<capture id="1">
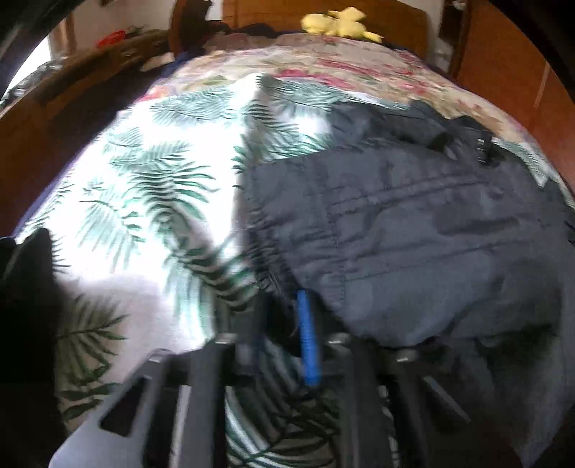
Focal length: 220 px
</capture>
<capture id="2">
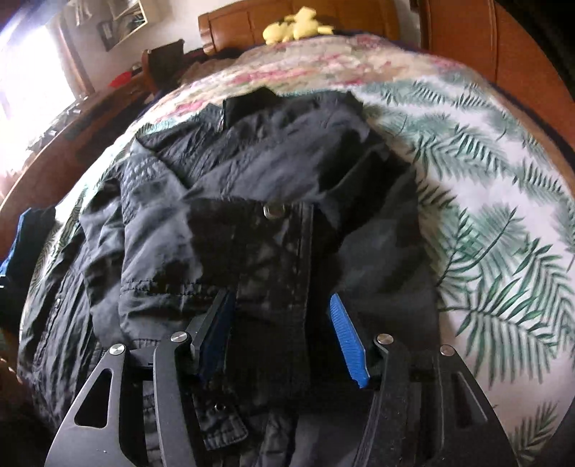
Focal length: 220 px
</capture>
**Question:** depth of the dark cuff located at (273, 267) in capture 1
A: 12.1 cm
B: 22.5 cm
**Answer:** A

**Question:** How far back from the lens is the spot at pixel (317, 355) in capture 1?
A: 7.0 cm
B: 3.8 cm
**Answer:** A

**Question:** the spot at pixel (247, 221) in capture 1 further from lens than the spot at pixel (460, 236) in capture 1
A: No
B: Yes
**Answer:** B

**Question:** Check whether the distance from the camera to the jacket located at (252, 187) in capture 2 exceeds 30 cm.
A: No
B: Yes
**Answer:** A

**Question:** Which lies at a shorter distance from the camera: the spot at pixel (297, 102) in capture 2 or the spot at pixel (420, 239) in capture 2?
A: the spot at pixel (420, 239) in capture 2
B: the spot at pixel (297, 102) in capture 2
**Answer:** A

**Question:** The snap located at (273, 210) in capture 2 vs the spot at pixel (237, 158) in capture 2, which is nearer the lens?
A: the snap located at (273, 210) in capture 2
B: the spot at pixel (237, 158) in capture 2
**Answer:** A

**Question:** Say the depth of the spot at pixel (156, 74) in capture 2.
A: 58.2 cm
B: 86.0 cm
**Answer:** B

